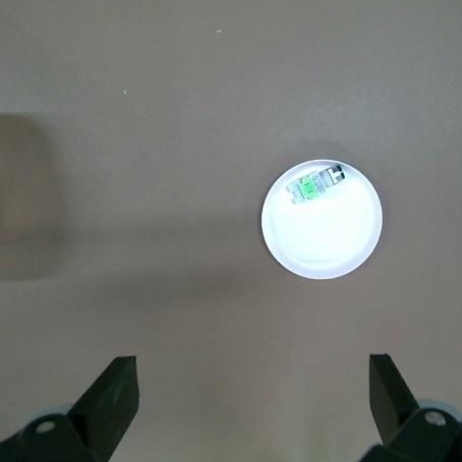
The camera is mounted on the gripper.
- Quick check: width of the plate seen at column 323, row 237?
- about 0.185 meters
